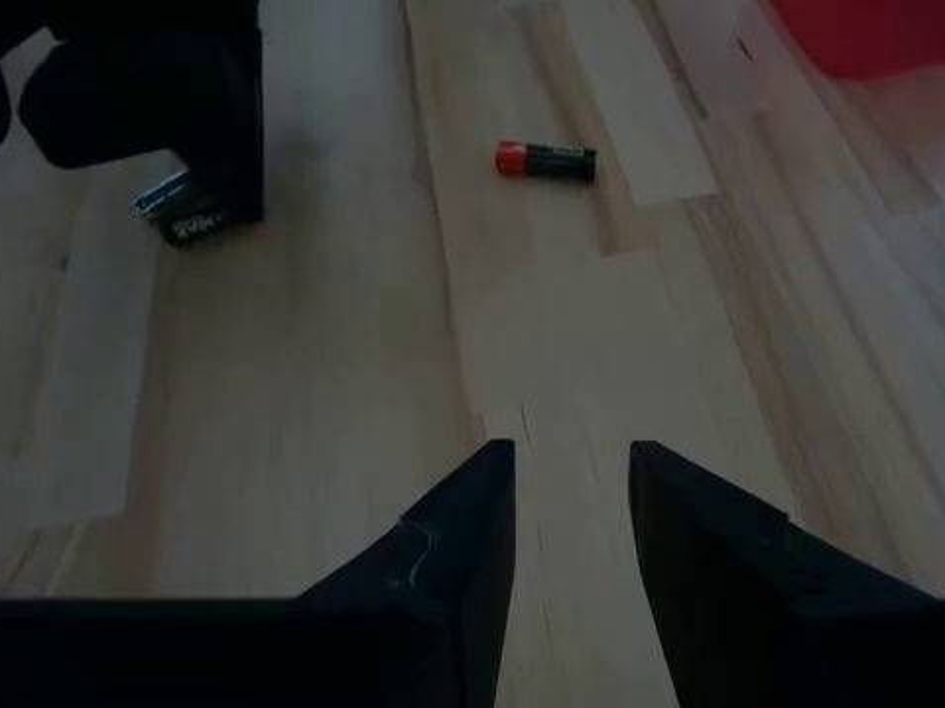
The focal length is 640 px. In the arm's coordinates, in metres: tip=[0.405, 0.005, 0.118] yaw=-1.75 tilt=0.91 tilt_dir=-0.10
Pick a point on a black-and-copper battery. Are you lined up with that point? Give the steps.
Black-and-copper battery: at (530, 160)
Going straight down, the gripper lands at: (579, 601)
Offset right in the image ≈ -0.014 m
Offset up in the image ≈ 0.201 m
Image right, in the arm's axes = (cos(yaw), sin(yaw)) = (cos(-1.75), sin(-1.75)) = (-0.178, -0.984)
Image up, in the arm's axes = (-sin(yaw), cos(yaw)) = (0.984, -0.178)
Move = offset right × image right + offset up × image up = -0.014 × (-0.178, -0.984) + 0.201 × (0.984, -0.178) = (0.200, -0.022) m
Target = tip + move = (0.405, 0.005) + (0.200, -0.022) = (0.605, -0.017) m
Length of the move = √(0.200² + (-0.022)²) = 0.201 m
Lined up (within 0.02 m)? 0.201 ≥ 0.02, so no
